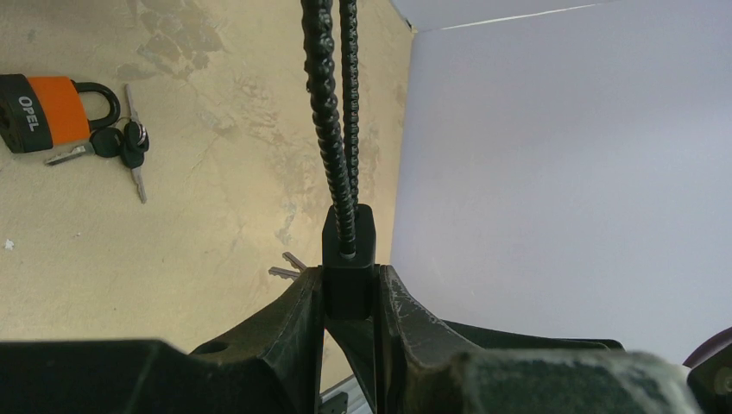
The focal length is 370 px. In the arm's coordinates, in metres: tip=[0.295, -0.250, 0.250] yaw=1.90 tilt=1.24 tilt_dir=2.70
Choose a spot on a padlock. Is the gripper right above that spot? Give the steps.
Padlock: pixel (44, 121)
Where the gripper would land: (48, 232)
Gap right in the picture ≈ -0.008 m
Gap up in the picture ≈ 0.072 m
Picture right, in the arm's axes = (cos(yaw), sin(yaw)) = (cos(1.90), sin(1.90)) = (-0.323, 0.946)
Picture up, in the arm's axes = (-sin(yaw), cos(yaw)) = (-0.946, -0.323)
Move = gap right × picture right + gap up × picture up = -0.008 × (-0.323, 0.946) + 0.072 × (-0.946, -0.323) = (-0.066, -0.031) m
Target = tip + move = (0.295, -0.250) + (-0.066, -0.031) = (0.229, -0.281) m
Distance to move = √((-0.066)² + (-0.031)²) = 0.073 m
Lined up (within 0.02 m)? 0.073 ≥ 0.02, so no
